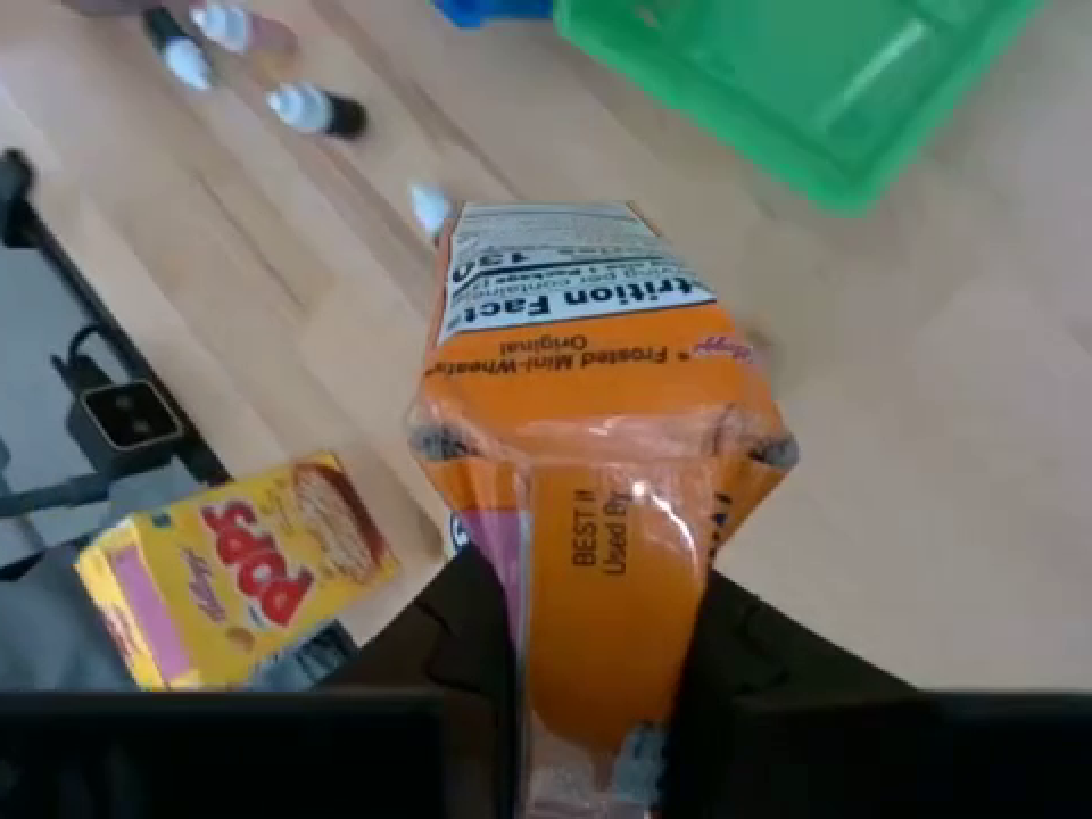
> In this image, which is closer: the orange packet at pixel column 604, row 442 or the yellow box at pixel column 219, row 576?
The orange packet.
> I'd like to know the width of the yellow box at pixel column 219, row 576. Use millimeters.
71 mm.
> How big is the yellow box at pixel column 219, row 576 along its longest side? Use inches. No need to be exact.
5 in.
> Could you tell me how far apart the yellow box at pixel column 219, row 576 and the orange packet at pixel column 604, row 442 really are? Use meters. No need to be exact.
0.26 m.
